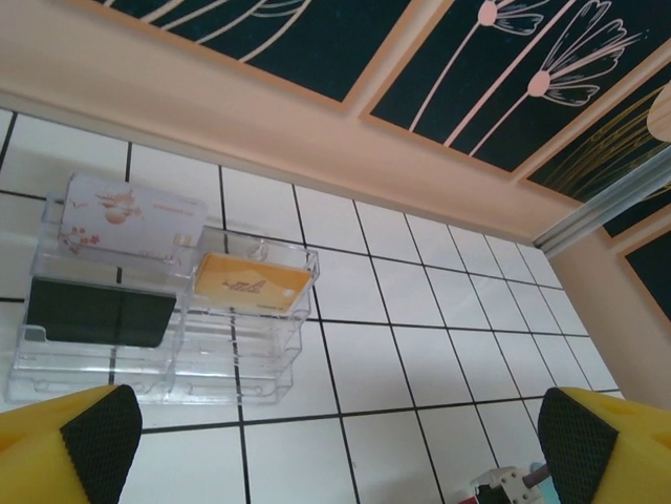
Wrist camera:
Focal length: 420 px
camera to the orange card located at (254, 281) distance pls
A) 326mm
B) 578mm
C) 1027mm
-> A
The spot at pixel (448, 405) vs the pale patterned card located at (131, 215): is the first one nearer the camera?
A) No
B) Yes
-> A
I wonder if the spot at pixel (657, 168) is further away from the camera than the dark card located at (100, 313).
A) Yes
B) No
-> A
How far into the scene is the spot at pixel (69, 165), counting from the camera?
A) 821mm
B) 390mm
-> B
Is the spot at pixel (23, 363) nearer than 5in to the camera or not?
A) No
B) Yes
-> A
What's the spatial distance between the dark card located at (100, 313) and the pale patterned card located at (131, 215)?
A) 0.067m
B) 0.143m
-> A
